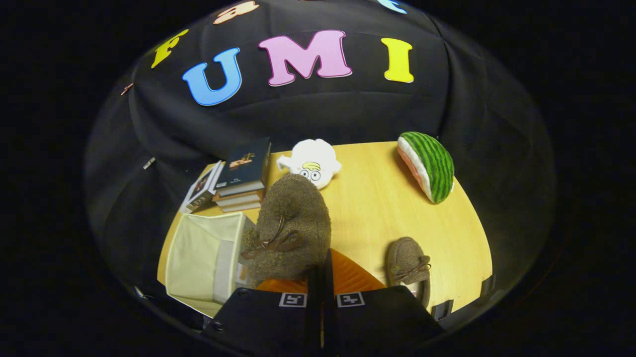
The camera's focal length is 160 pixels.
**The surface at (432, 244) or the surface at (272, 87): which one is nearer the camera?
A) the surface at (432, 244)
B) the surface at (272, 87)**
A)

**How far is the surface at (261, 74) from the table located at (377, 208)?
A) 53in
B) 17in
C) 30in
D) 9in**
C)

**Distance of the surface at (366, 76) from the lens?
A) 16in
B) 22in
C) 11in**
B)

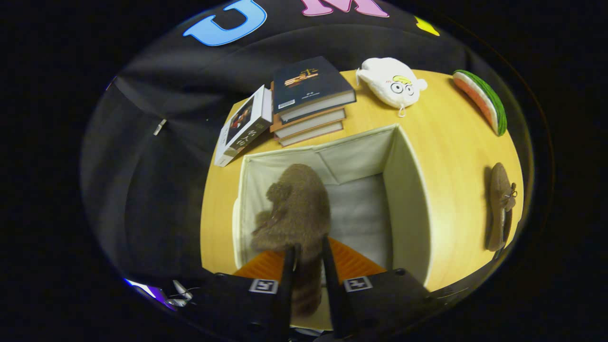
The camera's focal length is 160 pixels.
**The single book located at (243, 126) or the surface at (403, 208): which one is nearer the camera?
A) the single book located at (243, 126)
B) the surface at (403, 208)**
B)

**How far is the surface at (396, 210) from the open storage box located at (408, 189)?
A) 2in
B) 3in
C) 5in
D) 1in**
B)

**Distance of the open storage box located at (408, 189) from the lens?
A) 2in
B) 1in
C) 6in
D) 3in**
C)

